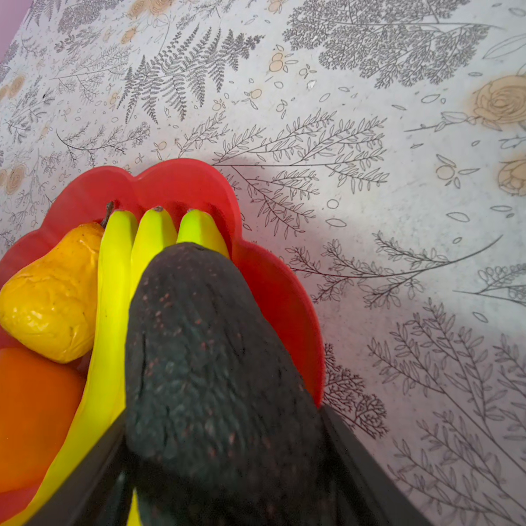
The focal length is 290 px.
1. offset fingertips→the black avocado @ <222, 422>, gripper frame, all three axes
left: 2 millimetres; up: 27 millimetres; back: 18 millimetres
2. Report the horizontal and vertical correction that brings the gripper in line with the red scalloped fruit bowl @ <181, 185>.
left: 28 millimetres; up: 47 millimetres
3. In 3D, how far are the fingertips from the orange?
135 millimetres
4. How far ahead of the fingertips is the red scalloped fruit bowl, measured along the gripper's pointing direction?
106 millimetres
